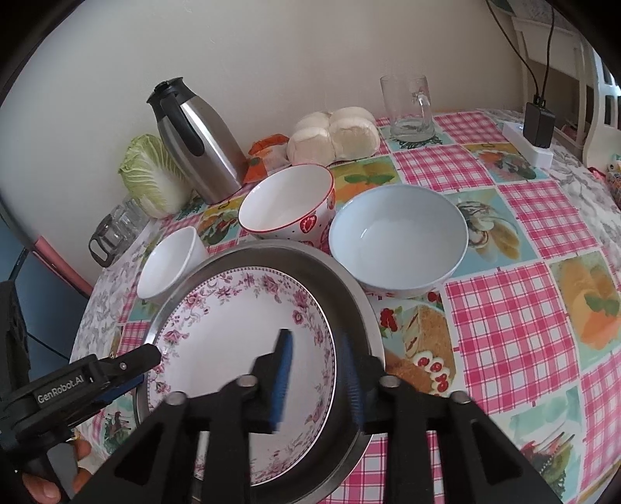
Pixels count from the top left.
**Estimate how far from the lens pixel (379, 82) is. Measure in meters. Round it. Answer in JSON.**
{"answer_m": 0.39}

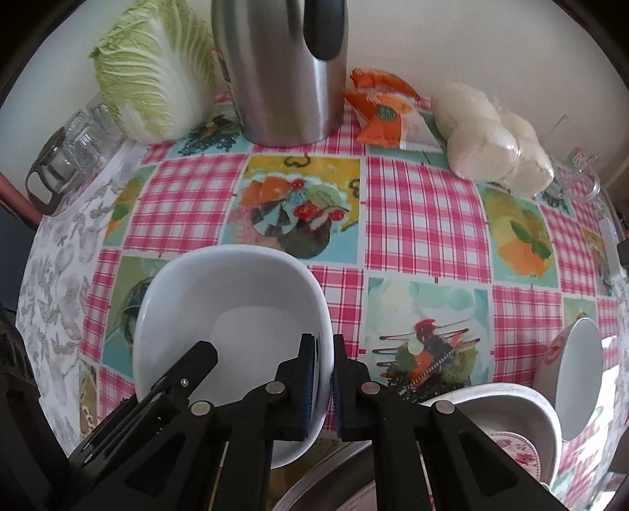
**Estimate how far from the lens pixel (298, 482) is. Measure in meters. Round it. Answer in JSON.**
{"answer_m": 0.09}

